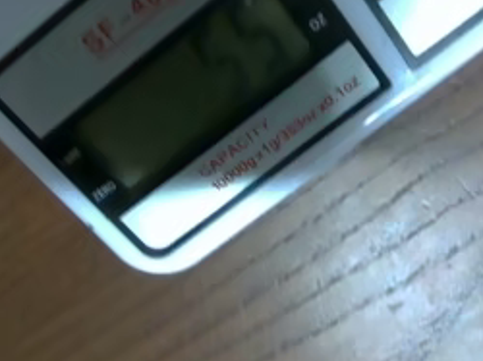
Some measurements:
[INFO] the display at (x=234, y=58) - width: 2.1 cm
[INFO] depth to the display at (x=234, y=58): 13.3 cm
